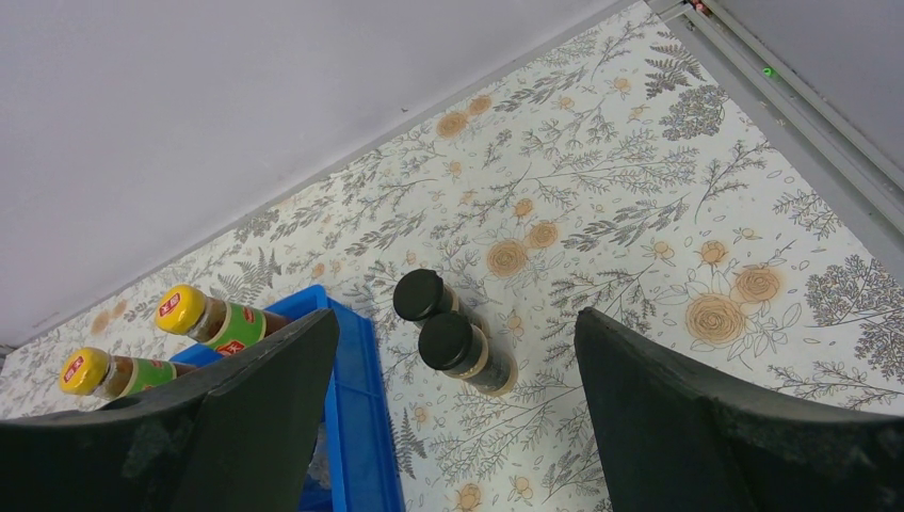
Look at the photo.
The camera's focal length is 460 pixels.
Prompt: Would the small black-capped jar at column 456, row 349 make it through a 2.4 inches-wide passage? Return a boolean.
Response: true

Prompt: How far does the camera sit from the blue tray? Roughly is fine.
Response: about 14 inches

Prompt: Judging from the image, how far is the small black-capped jar at column 456, row 349 from the blue tray at column 366, row 482? Roughly is fine.
Response: about 5 inches

